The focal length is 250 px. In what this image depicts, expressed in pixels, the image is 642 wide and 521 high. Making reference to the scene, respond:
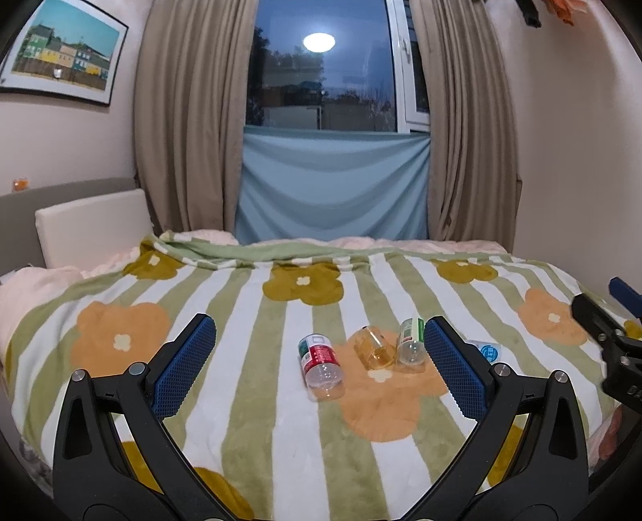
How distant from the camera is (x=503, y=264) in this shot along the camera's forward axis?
0.87 meters

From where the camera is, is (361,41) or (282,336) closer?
(282,336)

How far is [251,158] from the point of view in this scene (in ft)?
4.16

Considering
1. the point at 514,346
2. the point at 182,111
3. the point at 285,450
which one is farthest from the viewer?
the point at 182,111

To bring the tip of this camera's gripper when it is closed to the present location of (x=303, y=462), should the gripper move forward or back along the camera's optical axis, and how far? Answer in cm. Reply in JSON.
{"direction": "forward", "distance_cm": 12.9}

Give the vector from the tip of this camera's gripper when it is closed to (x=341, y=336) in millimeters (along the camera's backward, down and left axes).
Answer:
(-437, 171, -47)

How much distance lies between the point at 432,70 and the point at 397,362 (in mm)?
1419

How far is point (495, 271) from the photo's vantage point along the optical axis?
80.7cm

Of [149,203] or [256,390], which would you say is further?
[149,203]

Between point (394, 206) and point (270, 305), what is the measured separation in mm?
982

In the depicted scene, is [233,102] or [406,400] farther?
[233,102]

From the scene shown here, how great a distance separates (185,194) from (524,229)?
1.97 metres

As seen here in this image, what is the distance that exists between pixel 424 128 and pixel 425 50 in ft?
1.66

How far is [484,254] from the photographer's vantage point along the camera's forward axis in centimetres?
97.1

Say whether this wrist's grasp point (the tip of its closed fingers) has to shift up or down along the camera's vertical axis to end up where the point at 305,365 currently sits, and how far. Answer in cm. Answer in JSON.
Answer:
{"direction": "down", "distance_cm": 16.8}

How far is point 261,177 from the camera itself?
1.29 metres

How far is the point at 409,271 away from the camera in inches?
33.58

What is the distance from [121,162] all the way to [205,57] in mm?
825

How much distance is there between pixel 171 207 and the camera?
1221 mm

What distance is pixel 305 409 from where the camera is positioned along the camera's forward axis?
36.4 cm

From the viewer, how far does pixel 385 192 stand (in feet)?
4.48

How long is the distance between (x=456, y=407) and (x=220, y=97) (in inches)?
63.61

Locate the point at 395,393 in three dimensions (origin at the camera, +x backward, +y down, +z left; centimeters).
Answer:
(-38.5, 26.2, -13.6)

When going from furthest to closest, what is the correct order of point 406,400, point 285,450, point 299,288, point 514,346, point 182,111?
1. point 182,111
2. point 299,288
3. point 514,346
4. point 406,400
5. point 285,450

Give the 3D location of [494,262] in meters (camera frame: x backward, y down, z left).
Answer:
(-0.896, 0.053, -0.760)

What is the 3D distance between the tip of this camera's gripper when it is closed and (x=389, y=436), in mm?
324

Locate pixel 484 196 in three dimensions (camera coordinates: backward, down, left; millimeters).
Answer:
(-1255, -333, -995)
